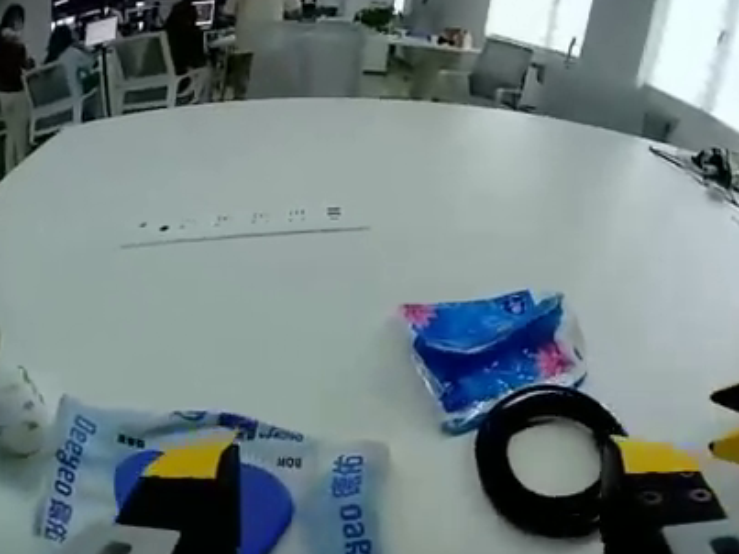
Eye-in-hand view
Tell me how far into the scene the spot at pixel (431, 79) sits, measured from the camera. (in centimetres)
297

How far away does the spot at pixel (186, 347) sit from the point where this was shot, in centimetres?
27

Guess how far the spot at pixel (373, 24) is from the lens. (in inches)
115

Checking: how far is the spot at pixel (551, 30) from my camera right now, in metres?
2.62

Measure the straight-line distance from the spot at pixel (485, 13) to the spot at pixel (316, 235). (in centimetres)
445

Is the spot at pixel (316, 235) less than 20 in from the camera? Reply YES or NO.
YES

